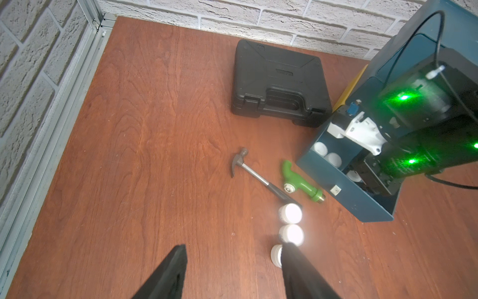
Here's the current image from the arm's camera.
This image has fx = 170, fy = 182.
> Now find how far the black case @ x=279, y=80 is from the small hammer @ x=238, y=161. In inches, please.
~8.0 inches.
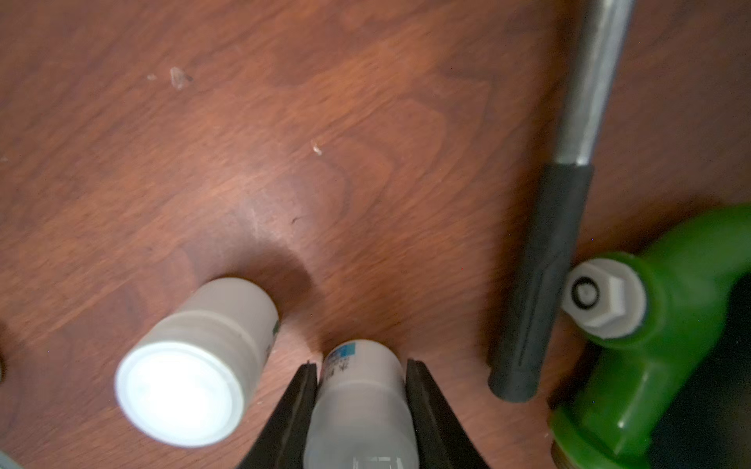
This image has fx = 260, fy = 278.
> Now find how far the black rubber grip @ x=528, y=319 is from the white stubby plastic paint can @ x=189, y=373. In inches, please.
~4.0 inches.
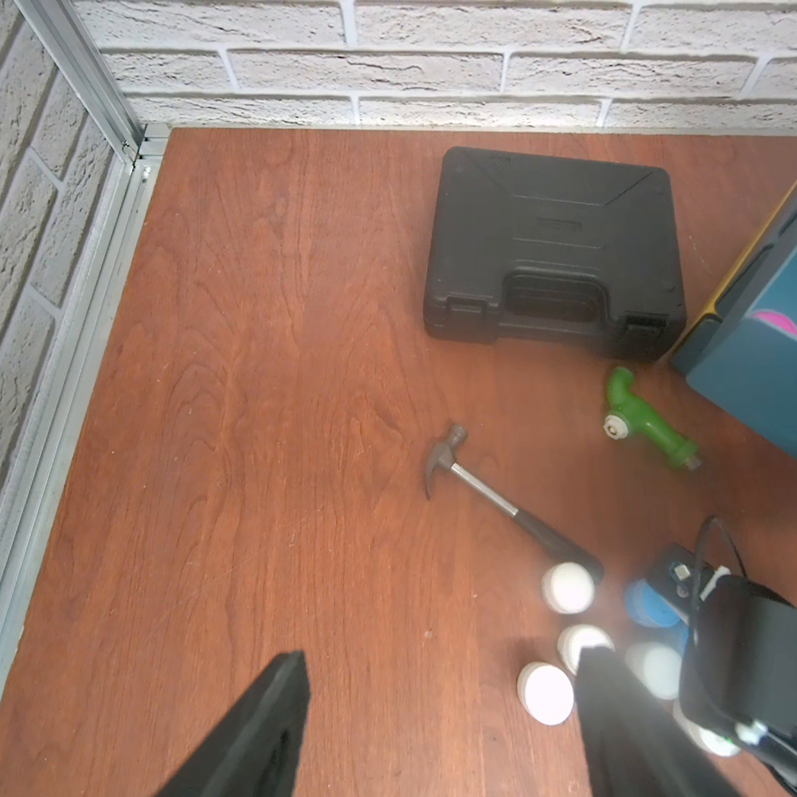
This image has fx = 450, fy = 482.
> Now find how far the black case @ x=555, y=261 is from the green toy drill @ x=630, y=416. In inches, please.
~5.8 inches.
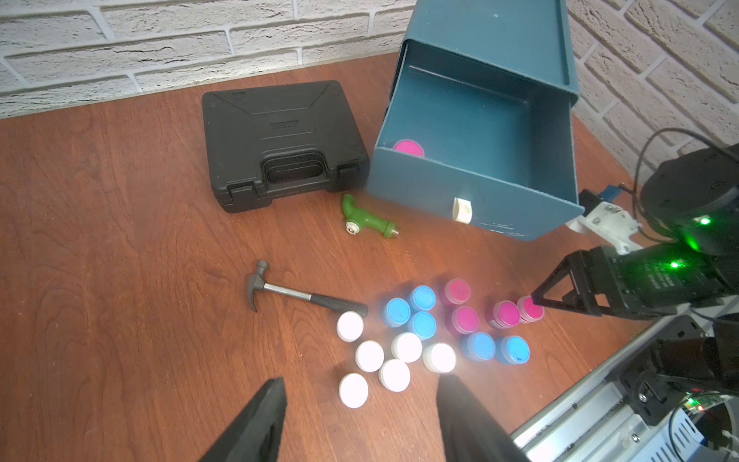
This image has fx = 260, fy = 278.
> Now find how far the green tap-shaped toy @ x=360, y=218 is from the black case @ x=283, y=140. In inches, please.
~6.4 inches.
